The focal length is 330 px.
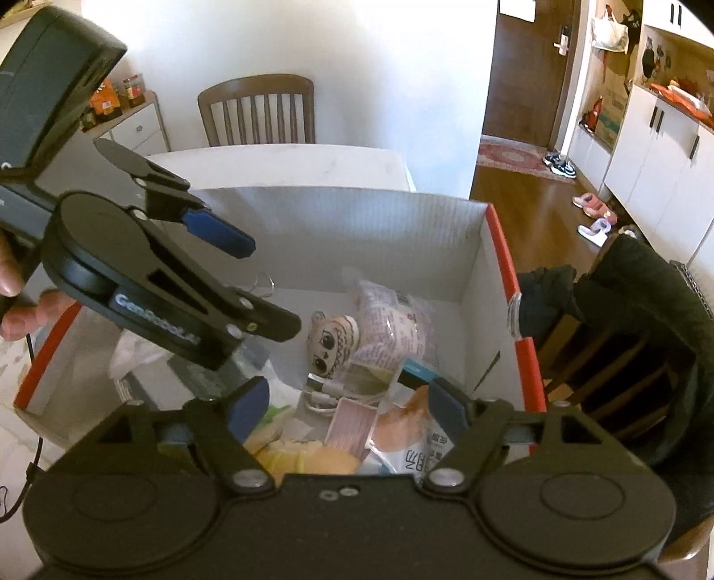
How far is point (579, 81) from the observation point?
5.424 ft

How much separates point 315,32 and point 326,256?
1.025 meters

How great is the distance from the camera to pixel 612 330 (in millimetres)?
356

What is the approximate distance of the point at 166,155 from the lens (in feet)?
1.857

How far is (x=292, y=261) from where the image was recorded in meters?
0.279

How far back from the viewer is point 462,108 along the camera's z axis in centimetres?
97.1

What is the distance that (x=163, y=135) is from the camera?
112.1cm

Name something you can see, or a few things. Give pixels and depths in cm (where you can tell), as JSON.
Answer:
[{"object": "blue-and-white snack pouch", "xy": [419, 439], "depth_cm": 18.9}, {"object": "white cable", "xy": [328, 393]}]

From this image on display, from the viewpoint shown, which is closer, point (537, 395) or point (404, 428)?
point (537, 395)

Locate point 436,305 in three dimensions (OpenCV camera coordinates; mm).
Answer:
(76, 0, 287)

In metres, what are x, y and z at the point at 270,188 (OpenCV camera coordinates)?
(-0.058, -0.086, 0.228)

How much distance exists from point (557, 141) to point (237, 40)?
2585mm

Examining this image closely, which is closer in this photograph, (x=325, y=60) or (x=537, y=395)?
(x=537, y=395)

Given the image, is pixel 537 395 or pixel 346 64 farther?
pixel 346 64

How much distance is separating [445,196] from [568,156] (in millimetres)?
2843

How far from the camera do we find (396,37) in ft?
2.653

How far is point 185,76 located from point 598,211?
2.355 metres

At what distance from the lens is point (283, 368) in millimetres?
250
